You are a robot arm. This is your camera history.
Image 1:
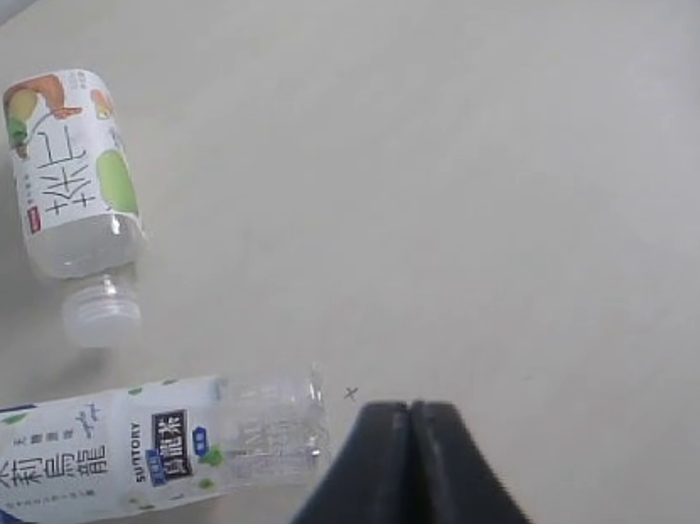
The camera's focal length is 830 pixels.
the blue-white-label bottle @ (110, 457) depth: 41.3 cm
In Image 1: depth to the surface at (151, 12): 62.9 cm
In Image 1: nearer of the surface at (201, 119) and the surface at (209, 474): The surface at (209, 474)
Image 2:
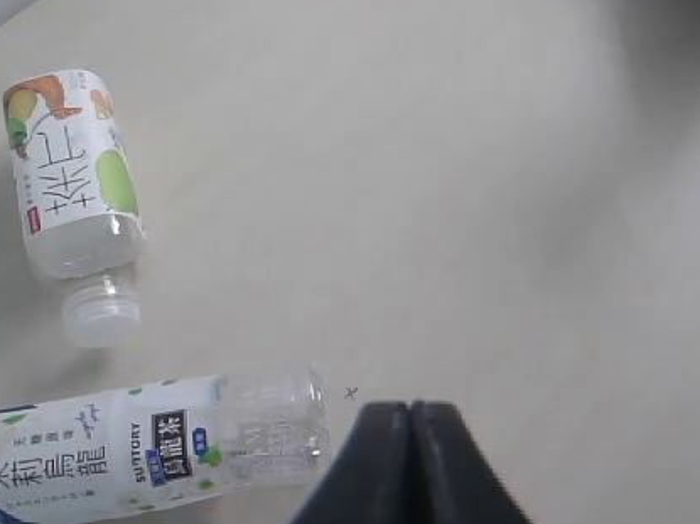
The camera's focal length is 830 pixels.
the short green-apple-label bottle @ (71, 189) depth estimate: 48.4 cm
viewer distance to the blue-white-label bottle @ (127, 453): 41.3 cm
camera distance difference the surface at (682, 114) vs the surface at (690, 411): 9.6 cm
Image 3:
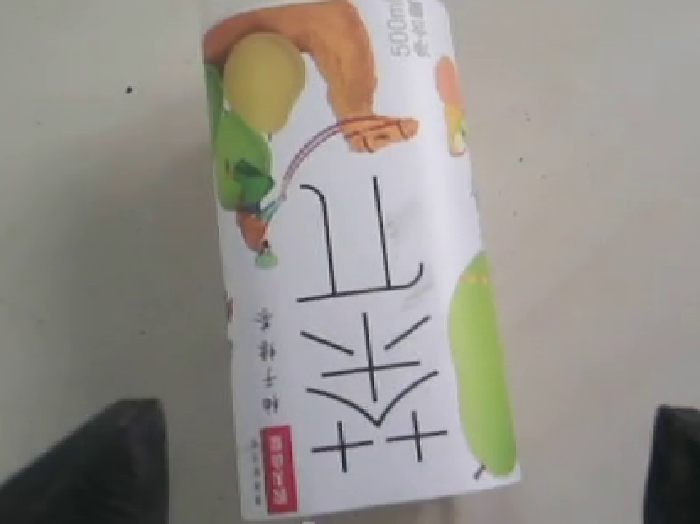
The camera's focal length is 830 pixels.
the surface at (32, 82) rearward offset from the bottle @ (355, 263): 7.9 cm
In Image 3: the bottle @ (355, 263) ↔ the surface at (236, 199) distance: 3.1 cm
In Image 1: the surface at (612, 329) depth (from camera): 49.9 cm
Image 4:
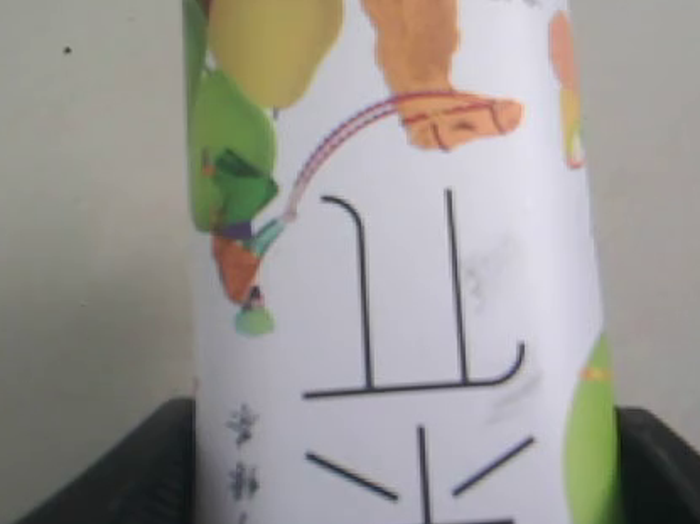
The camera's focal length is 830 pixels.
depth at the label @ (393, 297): 10.2 cm
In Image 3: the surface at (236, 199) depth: 18.3 cm
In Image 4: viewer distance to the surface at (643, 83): 22.4 cm
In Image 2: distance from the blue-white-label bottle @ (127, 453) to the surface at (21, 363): 13.0 cm
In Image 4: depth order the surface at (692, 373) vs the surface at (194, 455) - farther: The surface at (692, 373)
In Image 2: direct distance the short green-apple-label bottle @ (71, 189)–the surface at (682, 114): 40.4 cm
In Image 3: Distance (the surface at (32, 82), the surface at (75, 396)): 9.4 cm
